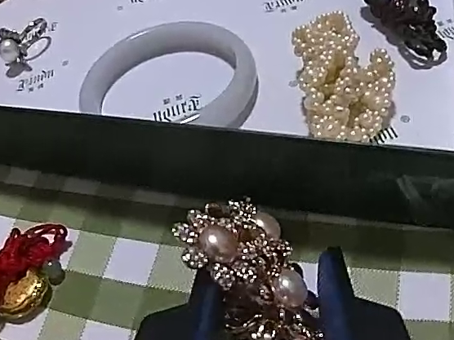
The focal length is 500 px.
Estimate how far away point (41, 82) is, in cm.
20.8
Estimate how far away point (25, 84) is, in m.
0.209
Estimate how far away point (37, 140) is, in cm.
15.5
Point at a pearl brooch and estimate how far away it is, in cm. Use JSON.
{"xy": [344, 97], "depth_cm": 16.1}
